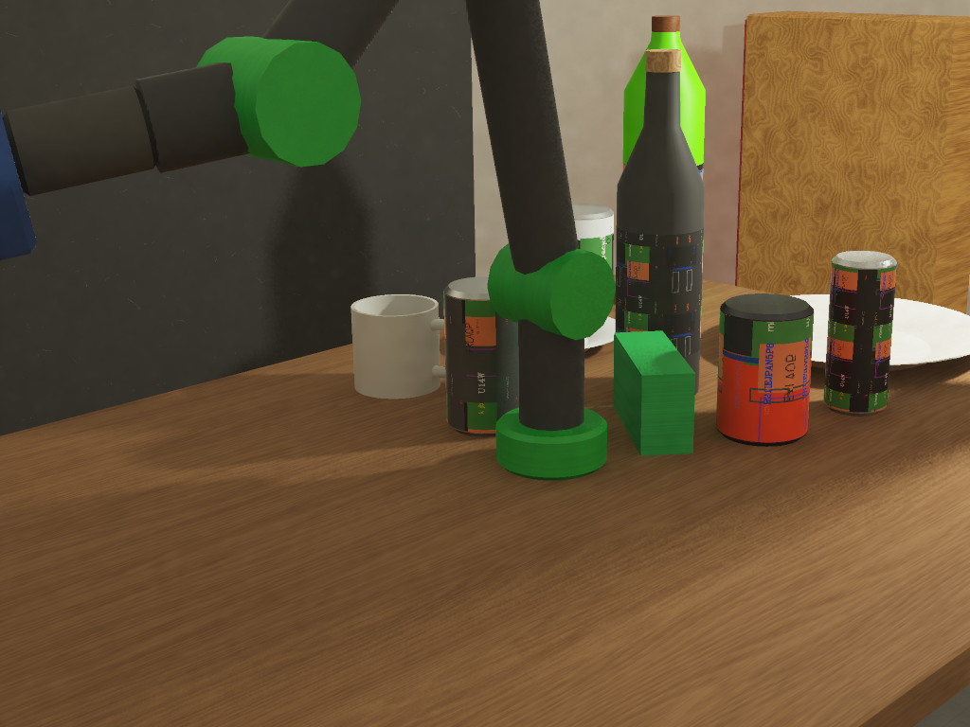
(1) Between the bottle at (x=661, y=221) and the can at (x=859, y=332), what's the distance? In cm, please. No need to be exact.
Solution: About 19 cm
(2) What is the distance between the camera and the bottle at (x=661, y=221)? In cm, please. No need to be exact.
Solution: About 118 cm
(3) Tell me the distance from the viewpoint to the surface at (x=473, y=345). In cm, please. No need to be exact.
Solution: About 112 cm
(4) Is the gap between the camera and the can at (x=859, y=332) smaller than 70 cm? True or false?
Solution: False
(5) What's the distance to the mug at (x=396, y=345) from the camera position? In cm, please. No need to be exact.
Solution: About 123 cm
